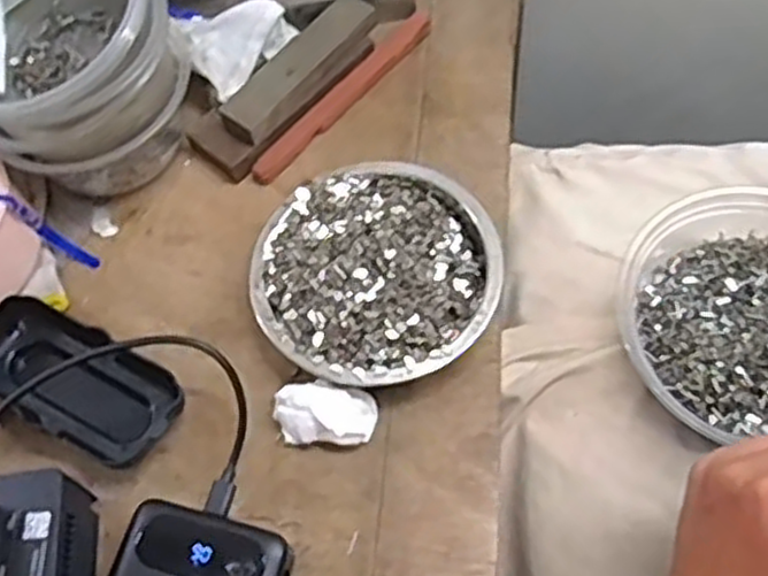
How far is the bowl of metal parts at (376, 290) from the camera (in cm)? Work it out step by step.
Opposite edges: (248, 275), (504, 275)
Actual span ≈ 13.0 cm
Span in the image = 504 − 248 = 256 px
Focal length ≈ 840 px
Depth = focal length × actual span / span in the image = 840 × 13.0 / 256 = 42.7 cm
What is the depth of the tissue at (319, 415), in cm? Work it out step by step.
Opposite edges: (272, 413), (378, 415)
Actual span ≈ 5.1 cm
Span in the image = √((378 − 272)² + (415 − 413)²) = 106 px
Depth = focal length × actual span / span in the image = 840 × 5.1 / 106 = 40.4 cm
